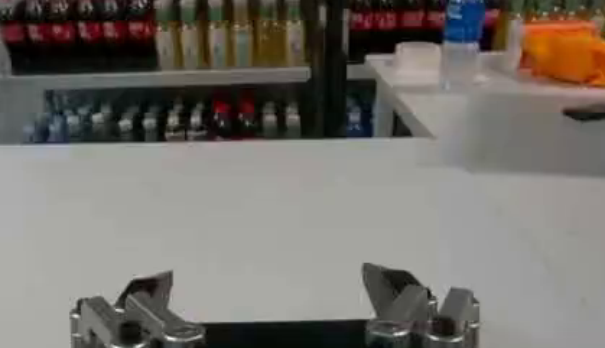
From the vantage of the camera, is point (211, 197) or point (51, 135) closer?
point (211, 197)

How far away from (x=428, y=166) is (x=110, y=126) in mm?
1062

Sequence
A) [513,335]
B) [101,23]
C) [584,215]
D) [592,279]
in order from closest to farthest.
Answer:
[513,335]
[592,279]
[584,215]
[101,23]

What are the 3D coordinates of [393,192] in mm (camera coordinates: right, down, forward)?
(99, 21, 533)

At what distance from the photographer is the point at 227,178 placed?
558 millimetres

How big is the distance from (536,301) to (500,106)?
51.6 cm

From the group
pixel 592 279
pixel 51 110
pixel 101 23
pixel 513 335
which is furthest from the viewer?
pixel 51 110

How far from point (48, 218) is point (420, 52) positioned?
873mm

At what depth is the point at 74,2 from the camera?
1225mm

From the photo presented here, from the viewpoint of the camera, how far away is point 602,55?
0.96m

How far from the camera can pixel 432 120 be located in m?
0.75

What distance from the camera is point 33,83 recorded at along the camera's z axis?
1.25 meters

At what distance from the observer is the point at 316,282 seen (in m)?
0.39

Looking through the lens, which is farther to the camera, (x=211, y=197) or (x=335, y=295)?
(x=211, y=197)

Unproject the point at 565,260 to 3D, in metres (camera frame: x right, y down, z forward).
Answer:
(0.227, 0.075, 0.430)

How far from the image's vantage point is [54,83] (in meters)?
1.25

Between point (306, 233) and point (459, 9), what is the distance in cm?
58.0

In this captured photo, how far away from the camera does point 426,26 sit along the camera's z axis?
1.36 metres

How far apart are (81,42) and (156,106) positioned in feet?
0.99

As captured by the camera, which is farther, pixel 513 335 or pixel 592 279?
pixel 592 279

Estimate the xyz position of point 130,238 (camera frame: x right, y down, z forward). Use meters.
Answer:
(-0.166, 0.063, 0.441)

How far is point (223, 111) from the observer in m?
1.38

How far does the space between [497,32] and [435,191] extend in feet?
3.47
